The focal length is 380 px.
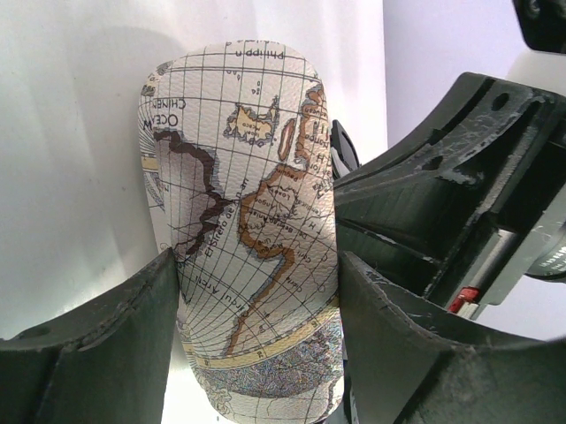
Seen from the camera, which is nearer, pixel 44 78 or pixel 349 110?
pixel 44 78

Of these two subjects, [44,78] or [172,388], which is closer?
[44,78]

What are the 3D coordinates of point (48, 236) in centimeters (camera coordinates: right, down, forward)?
(-8.1, 0.8, 12.6)

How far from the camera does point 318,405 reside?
14.6 centimetres

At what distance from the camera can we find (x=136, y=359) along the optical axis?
0.304ft

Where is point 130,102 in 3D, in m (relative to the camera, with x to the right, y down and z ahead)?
(-0.065, -0.046, 0.159)

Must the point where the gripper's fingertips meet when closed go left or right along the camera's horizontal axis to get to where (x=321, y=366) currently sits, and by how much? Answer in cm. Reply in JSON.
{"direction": "right", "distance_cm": 2.3}

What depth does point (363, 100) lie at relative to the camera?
0.541 metres

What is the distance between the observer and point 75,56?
135mm

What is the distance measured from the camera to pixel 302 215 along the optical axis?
0.128 metres

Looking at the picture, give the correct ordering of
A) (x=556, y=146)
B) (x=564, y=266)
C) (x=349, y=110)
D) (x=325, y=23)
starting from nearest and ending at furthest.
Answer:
1. (x=556, y=146)
2. (x=564, y=266)
3. (x=325, y=23)
4. (x=349, y=110)

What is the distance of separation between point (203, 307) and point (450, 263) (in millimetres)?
106

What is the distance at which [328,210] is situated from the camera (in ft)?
0.430

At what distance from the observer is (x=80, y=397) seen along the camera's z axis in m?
0.064

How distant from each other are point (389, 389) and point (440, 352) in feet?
0.100

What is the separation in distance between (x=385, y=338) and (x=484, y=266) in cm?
9.0

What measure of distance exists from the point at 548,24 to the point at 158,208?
0.572ft

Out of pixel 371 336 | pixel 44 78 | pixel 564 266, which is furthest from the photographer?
pixel 564 266

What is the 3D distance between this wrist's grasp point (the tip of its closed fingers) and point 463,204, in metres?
0.089

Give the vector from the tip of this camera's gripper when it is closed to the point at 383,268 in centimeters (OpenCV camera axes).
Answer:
(5.6, 0.7, 3.0)

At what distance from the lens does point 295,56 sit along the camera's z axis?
4.80 inches

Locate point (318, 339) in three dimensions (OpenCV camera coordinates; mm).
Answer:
(13, 47, 139)

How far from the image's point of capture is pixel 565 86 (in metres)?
0.159

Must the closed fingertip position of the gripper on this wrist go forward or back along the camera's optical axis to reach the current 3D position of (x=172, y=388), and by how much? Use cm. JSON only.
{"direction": "forward", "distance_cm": 3.5}

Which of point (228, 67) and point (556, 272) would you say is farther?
point (556, 272)

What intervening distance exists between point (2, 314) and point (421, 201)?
16.2 centimetres

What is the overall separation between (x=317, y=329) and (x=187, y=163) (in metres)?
0.074
